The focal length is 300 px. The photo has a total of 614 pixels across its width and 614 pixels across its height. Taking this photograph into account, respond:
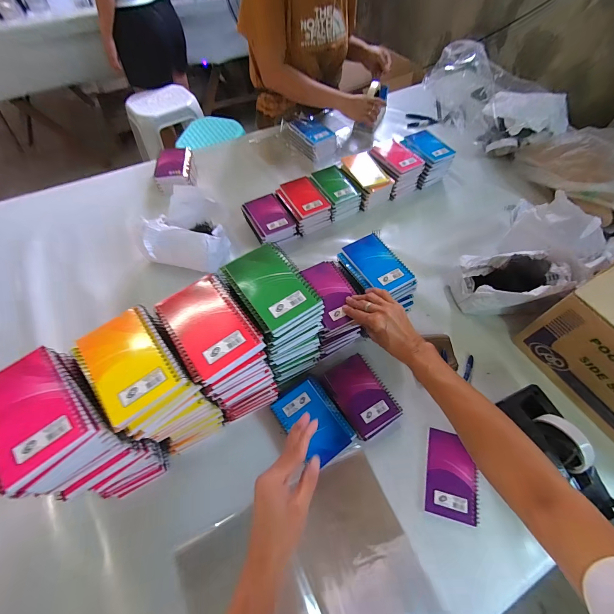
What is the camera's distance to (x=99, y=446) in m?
0.34

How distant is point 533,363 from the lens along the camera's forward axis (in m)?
0.61

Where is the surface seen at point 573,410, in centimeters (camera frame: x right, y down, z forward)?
(51.2, 19.8, 57.9)

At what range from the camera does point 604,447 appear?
543mm

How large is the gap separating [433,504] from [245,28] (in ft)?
4.10

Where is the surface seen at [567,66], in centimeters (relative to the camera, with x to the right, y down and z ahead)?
(96.0, -88.7, 111.3)

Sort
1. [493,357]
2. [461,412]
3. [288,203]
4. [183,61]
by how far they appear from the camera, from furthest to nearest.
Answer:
[183,61] → [288,203] → [493,357] → [461,412]

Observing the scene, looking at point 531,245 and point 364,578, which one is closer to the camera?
point 364,578

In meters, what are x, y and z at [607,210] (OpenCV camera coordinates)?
(0.765, -0.246, 0.768)

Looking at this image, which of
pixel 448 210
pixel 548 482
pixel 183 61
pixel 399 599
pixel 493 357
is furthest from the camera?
pixel 183 61

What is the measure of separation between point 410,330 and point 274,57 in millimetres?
942

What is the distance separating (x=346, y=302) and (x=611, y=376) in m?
0.45

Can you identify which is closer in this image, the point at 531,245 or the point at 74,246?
the point at 531,245

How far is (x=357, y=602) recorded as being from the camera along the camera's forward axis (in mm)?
433

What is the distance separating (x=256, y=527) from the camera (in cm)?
31.0

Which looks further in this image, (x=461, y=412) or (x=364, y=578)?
(x=364, y=578)

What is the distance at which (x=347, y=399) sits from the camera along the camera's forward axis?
0.55m

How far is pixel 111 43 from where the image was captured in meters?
1.51

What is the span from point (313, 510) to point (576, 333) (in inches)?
20.77

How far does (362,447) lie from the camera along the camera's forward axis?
530mm

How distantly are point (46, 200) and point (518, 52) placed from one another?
6.092 feet

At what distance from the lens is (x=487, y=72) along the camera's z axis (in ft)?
2.64

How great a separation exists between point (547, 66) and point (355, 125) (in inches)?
32.63
